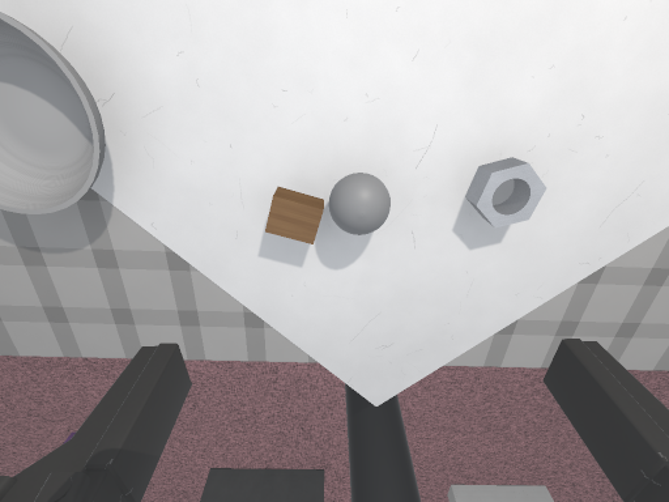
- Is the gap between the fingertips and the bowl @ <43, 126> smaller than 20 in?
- Yes.
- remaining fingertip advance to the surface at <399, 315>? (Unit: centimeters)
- Estimated 14.4 cm.
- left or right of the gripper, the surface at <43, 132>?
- Left, no doubt.
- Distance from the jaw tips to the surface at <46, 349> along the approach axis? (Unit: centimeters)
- Roughly 14.1 cm.
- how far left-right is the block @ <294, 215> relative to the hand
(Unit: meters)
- Estimate: 0.035 m left.
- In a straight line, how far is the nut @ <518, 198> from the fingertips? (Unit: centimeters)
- The fingertips are 18.4 cm from the nut @ <518, 198>.
